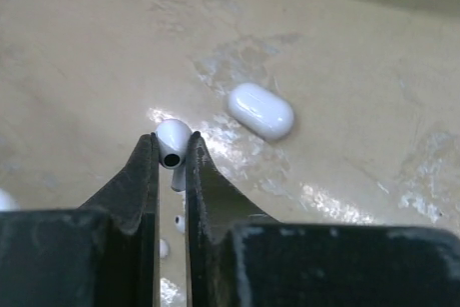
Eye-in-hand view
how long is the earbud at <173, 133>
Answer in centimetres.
1.7 cm
